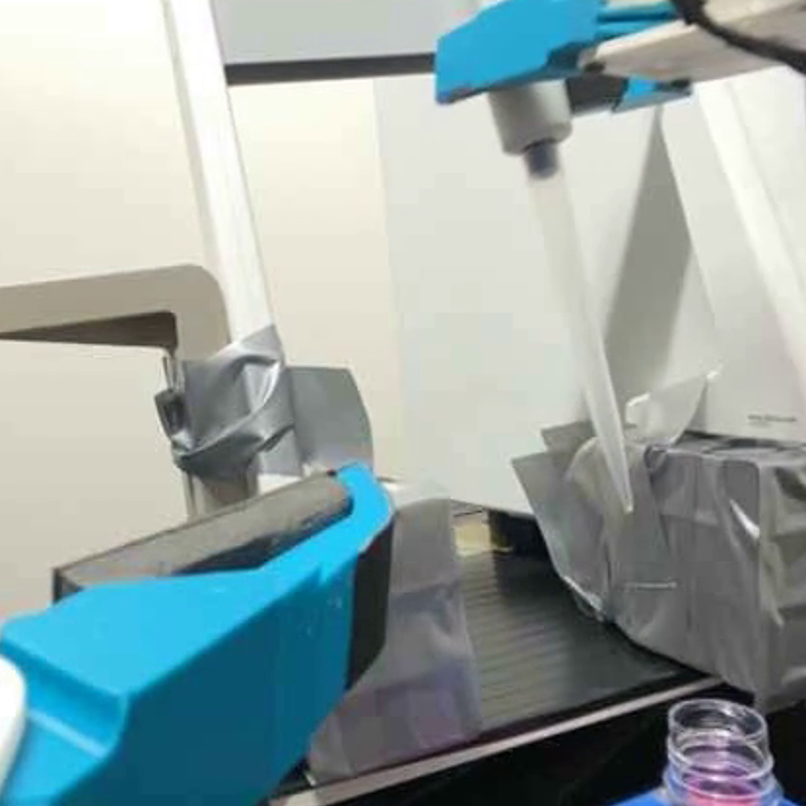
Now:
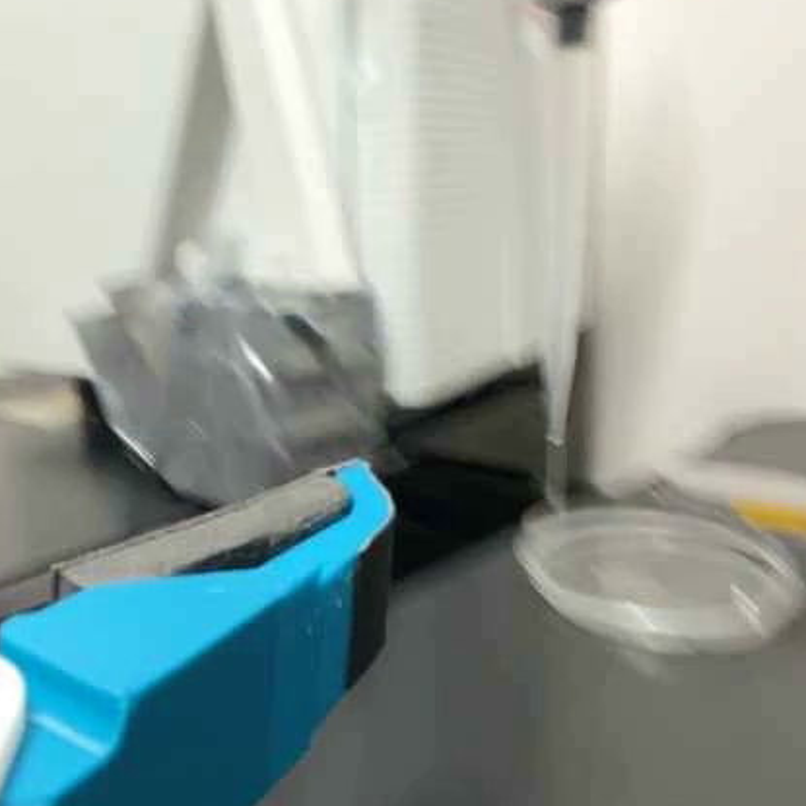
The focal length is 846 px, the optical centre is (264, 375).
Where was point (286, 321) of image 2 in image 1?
[765, 474]
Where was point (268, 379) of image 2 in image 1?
[749, 533]
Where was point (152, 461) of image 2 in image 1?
[600, 605]
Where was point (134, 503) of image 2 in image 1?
[589, 649]
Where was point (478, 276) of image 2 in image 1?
out of view
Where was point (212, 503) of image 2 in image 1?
[681, 659]
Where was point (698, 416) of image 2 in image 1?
out of view
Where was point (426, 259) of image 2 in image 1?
out of view
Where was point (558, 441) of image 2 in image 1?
out of view
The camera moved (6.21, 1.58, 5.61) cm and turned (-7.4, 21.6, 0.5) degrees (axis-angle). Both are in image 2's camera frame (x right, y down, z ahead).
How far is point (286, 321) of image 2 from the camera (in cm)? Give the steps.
Match in image 1: (765, 474)
Lens distortion: small
With the camera's turn undone = (765, 474) rotated by (7.4, -21.6, -0.5) degrees = (397, 355)
Parallax in x = 397 - 286 = 111 px
Pixels from centre = 397 - 264 = 133 px
Depth = (focal length · move right - pixels from centre · move ahead) / parallax = (846 · 6.21 - 133 · 5.61) / 111 = (5253.66 - 746.13) / 111 = 4507.53 / 111 = 40.6 cm
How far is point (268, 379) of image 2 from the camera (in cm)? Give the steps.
Match in image 1: (749, 533)
Lens distortion: small
With the camera's turn undone = (749, 533) rotated by (7.4, -21.6, -0.5) degrees = (383, 406)
Parallax in x = 383 - 268 = 115 px
Pixels from centre = 383 - 264 = 119 px
Depth = (focal length · move right - pixels from centre · move ahead) / parallax = (846 · 6.21 - 119 · 5.61) / 115 = (5253.66 - 667.59) / 115 = 4586.07 / 115 = 39.9 cm
